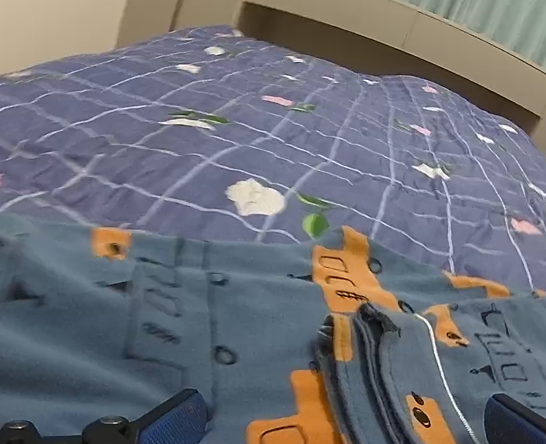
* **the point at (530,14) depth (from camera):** 178.3 centimetres
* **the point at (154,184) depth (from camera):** 28.1 centimetres
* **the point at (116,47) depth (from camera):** 183.3 centimetres
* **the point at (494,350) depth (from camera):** 18.6 centimetres
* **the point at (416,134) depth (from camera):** 69.1 centimetres
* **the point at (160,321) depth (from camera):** 16.2 centimetres
